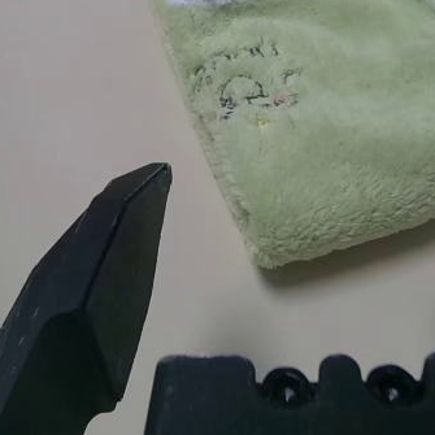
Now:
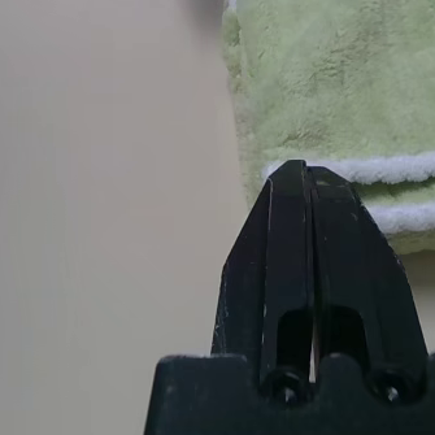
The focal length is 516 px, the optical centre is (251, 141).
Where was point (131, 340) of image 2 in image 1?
hidden
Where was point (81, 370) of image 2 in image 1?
hidden
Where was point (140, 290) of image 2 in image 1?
hidden
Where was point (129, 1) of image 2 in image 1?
out of view
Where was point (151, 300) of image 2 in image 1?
hidden
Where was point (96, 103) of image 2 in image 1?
[12, 79]
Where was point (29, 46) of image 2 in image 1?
out of view
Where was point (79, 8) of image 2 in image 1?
out of view
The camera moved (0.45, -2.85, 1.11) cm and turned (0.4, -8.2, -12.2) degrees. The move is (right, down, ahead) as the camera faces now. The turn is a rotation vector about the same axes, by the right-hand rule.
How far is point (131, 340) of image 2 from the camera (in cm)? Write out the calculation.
Same point in image 1: hidden, so can't triangulate
Estimated depth ≈ 16.6 cm
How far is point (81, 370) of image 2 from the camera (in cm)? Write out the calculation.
Same point in image 1: hidden, so can't triangulate
Estimated depth ≈ 15.9 cm
